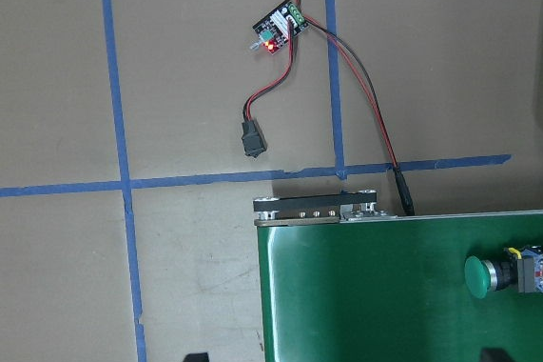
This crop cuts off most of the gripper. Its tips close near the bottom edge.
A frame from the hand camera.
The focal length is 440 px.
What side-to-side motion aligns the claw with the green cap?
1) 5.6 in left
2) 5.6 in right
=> 2
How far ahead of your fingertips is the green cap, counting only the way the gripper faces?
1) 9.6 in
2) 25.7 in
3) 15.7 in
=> 1
